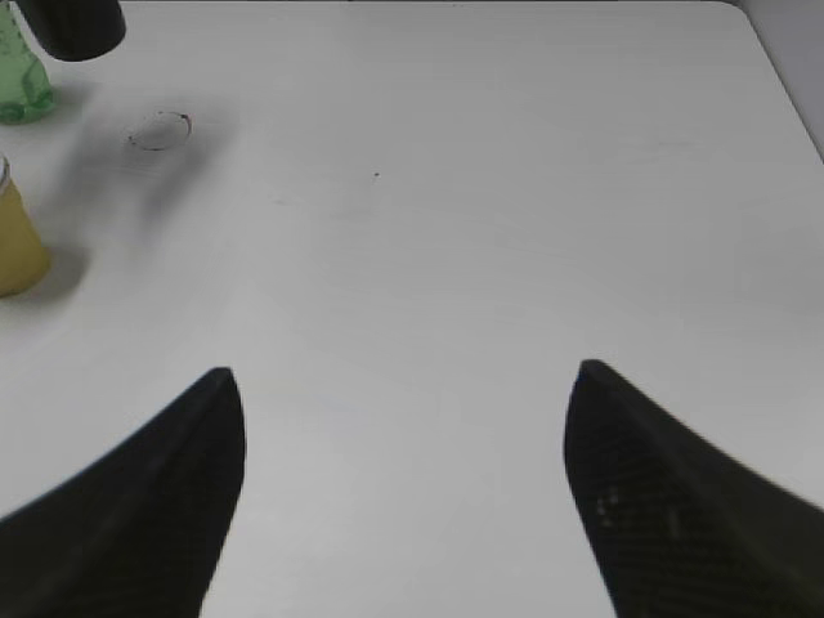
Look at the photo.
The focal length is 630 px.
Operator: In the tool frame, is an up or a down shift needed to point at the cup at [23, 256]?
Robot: down
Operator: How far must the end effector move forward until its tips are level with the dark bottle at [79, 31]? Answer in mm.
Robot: about 348 millimeters
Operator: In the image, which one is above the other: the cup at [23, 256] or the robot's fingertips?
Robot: the cup at [23, 256]
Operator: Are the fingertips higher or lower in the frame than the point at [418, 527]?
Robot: higher
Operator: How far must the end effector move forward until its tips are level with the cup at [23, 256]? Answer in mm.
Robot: about 291 millimeters
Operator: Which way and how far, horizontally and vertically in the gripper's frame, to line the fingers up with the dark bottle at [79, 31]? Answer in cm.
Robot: 20.6 centimeters to the left; 5.2 centimeters up
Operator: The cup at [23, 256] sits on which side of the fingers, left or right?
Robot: left
